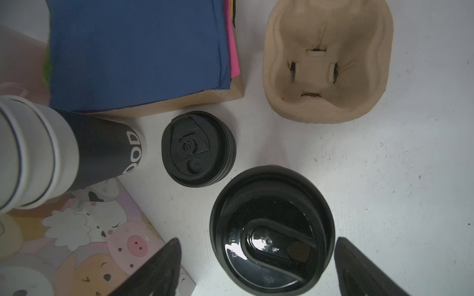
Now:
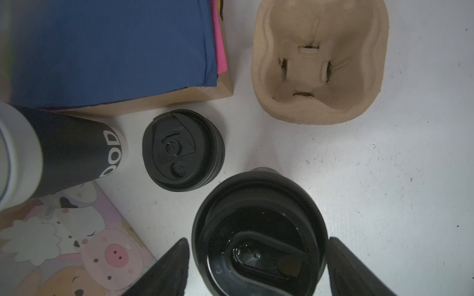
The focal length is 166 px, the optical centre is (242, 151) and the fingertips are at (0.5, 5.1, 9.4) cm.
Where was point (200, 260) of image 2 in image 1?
[217, 245]
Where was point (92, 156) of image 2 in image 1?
[117, 154]
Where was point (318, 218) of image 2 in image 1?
[324, 207]
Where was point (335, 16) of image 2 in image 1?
[341, 21]
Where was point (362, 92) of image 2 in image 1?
[368, 91]
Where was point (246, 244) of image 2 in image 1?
[259, 230]
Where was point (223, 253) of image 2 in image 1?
[238, 239]
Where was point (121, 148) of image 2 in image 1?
[141, 147]
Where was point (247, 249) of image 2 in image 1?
[260, 236]
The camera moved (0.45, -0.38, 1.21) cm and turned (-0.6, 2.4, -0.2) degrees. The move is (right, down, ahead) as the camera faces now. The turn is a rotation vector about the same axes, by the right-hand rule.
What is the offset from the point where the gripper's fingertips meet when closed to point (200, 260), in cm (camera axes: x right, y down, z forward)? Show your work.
Same point in image 1: (217, 245)
Lens distortion: small
Corrected for the turn = (217, 245) rotated by (0.6, -2.4, 0.2) degrees = (210, 243)
Parallax in y = 243 − 260 = -17 px
Pixels from centre = 243 − 151 = 92 px
Depth = (focal length × move down − pixels from centre × move ahead) / parallax = (166 × (-0.38) − 92 × 1.21) / (-17) = (-63.08 − 111.32) / (-17) = -174.4 / (-17) = 10.3 cm
Right of the camera ≈ -2.6 cm
Down from the camera ≈ 6.4 cm
From the fingertips = (right, down, depth) − fingertips = (-2.6, 6.4, 10.3) − (0.5, 5.1, 9.4) = (-3.1, 1.3, 0.9) cm
Is that point where the fingertips would close? maybe
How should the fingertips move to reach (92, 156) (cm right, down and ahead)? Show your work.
Same point in image 1: (117, 154)
Lens distortion: small
Corrected for the turn = (117, 154) rotated by (0.6, -2.4, 0.2) degrees = (106, 152)
Parallax in x = 106 − 92 = 14 px
Pixels from centre = 106 − 242 = -136 px
Depth = (focal length × move right − pixels from centre × move ahead) / parallax = (166 × 0.45 − (-136) × 1.21) / 14 = (74.7 − (-164.56)) / 14 = 239.26 / 14 = 17.1 cm
Right of the camera = (x − centre x) × depth / focal length = (92 − 242) × 17.1 / 166 = -15.5 cm
Down from the camera = (y − centre y) × depth / focal length = (156 − 151) × 17.1 / 166 = 0.5 cm
From the fingertips = (right, down, depth) − fingertips = (-15.5, 0.5, 17.1) − (0.5, 5.1, 9.4) = (-16.0, -4.6, 7.7) cm
Is that point where the fingertips would close? no
